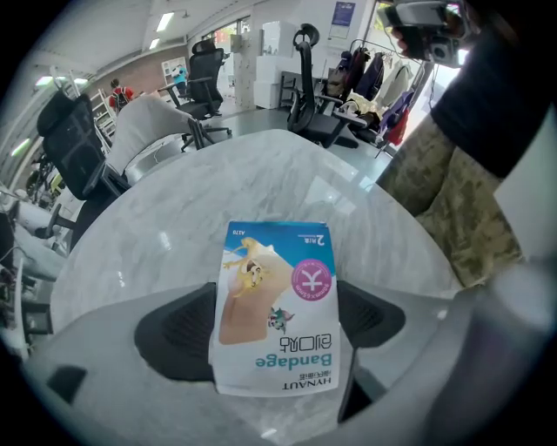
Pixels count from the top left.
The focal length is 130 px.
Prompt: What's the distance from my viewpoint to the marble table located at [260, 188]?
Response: 0.158 meters.

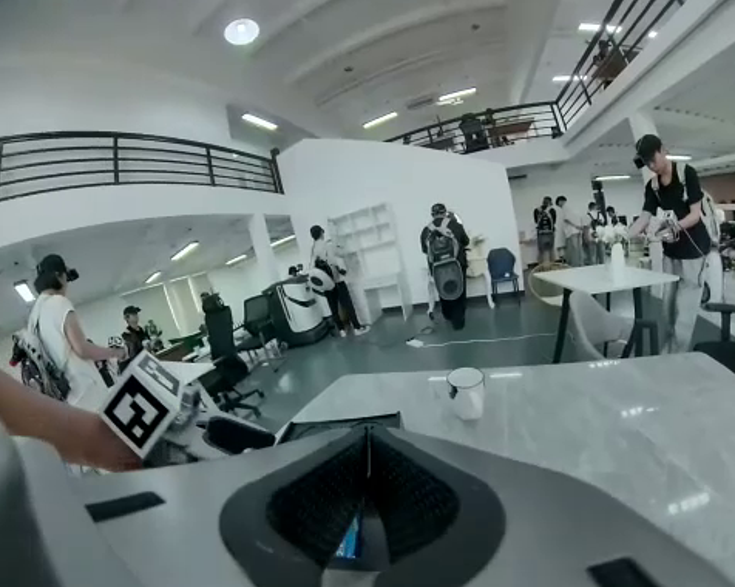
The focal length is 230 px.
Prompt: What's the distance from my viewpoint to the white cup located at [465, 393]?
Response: 0.416 meters.

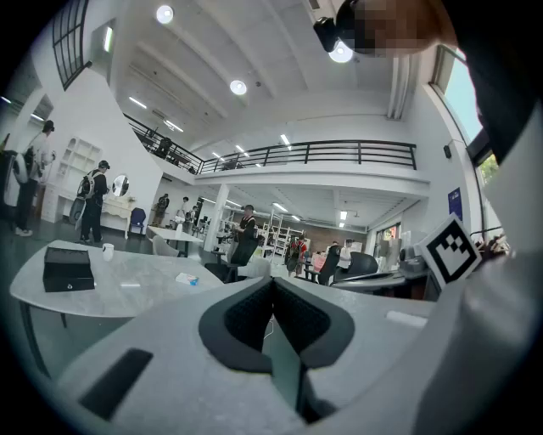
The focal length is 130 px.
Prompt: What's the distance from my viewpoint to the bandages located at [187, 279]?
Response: 0.690 meters.

